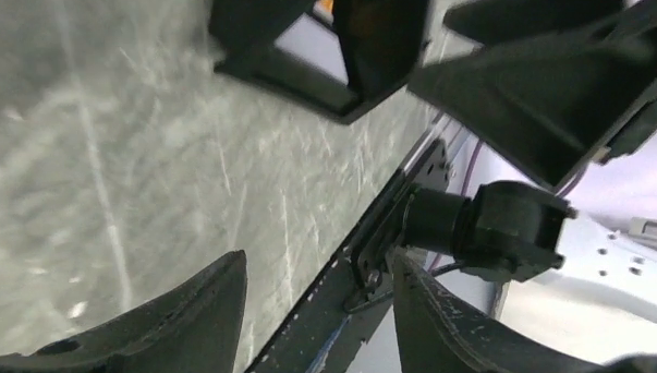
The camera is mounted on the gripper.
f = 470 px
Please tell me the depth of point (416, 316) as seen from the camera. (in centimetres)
Depth: 10.2 centimetres.

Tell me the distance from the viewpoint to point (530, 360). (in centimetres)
Somewhere near 6.6 centimetres.

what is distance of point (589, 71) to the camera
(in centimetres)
Roughly 17.6 centimetres.

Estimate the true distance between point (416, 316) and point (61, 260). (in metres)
0.180 metres or so.

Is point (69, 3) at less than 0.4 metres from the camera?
yes

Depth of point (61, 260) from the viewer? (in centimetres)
Depth: 21.4 centimetres.

